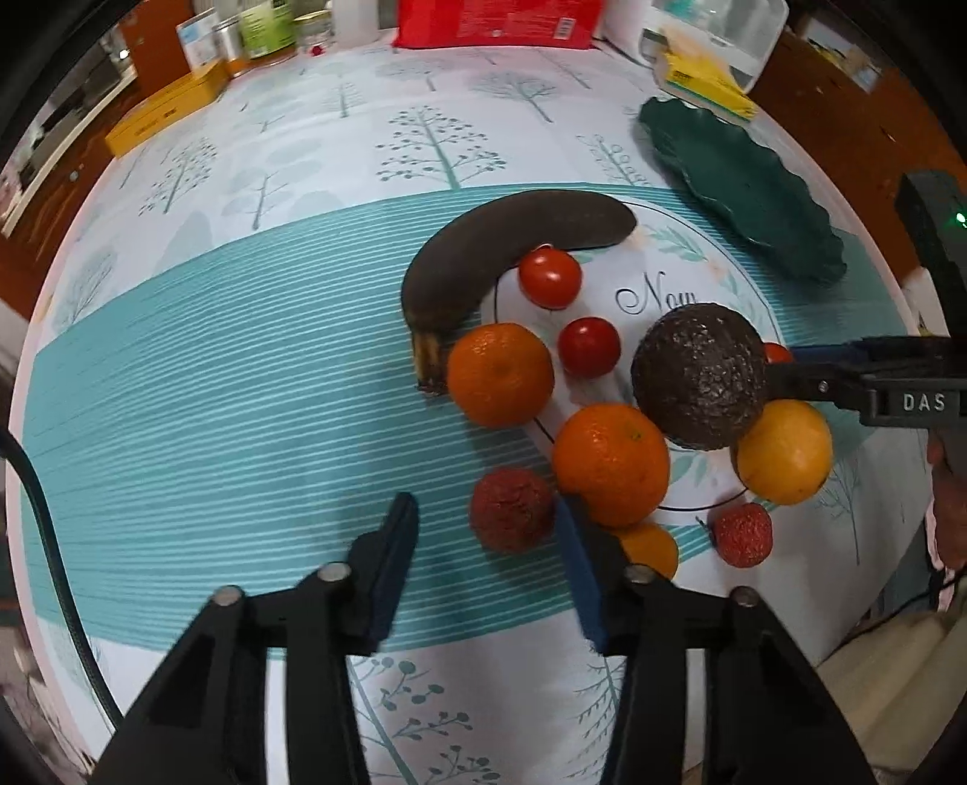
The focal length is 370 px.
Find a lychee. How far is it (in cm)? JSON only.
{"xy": [512, 511], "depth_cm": 11.3}
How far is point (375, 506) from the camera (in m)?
0.14
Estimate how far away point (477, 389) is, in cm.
12.6
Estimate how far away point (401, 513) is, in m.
0.10
